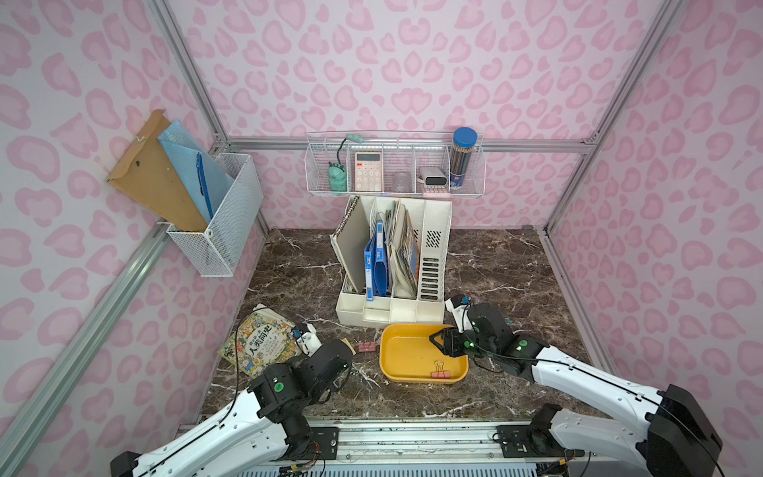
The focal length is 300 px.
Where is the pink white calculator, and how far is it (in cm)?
(368, 170), 96.8 cm
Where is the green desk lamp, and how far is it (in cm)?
(337, 176), 92.6 cm
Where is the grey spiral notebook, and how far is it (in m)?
(349, 236), 0.868 m
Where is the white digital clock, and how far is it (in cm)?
(432, 177), 90.2 cm
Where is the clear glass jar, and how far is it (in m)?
(401, 182), 0.972 m
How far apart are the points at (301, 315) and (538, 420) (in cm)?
72.2
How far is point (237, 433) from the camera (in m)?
0.461
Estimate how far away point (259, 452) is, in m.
0.584
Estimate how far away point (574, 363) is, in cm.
52.6
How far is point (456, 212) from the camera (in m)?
1.204
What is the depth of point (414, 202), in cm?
94.6
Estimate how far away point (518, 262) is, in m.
1.121
